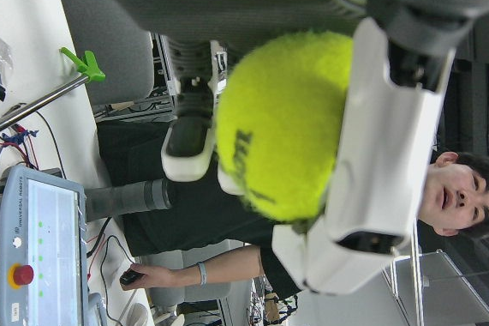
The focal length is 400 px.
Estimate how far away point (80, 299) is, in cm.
79.2
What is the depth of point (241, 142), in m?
0.115
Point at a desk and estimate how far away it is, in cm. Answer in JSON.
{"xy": [69, 139], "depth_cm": 94.7}
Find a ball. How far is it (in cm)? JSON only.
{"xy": [285, 123], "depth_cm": 10.3}
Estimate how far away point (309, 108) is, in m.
0.101
